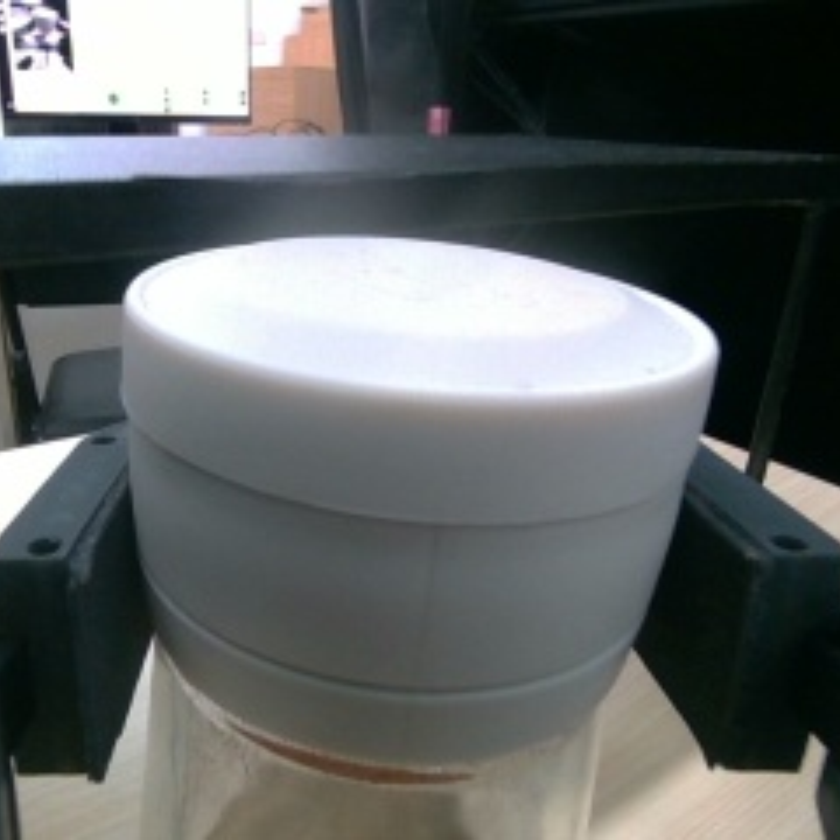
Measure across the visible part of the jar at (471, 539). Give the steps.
Actual size ≈ 5.2 cm
Endpoints: (138, 539), (666, 539)
Apparent size = 666 - 138 = 528 px
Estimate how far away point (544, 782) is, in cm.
7.6
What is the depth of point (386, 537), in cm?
6.0
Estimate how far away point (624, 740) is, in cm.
32.5
